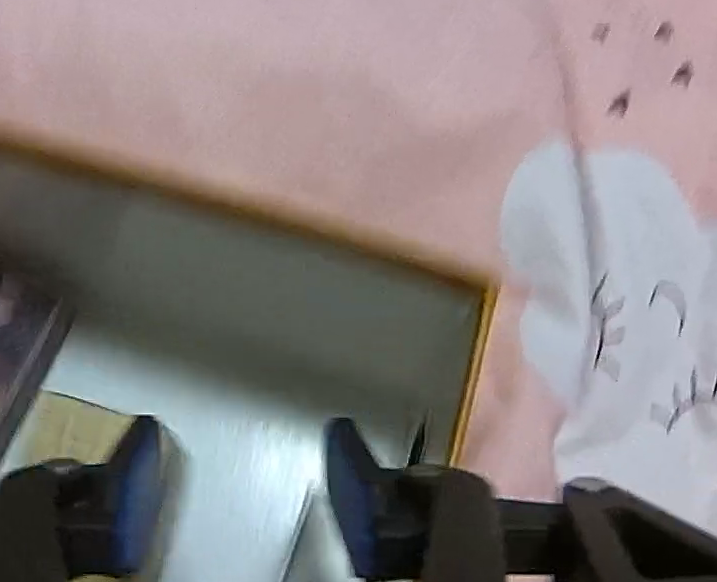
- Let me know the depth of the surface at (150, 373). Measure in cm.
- 27.9 centimeters
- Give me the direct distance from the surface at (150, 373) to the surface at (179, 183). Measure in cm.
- 11.4 centimeters
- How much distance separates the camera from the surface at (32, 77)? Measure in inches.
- 11.4 inches
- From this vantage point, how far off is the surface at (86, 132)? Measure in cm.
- 28.7 centimeters
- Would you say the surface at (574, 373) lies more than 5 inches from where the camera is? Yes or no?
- yes
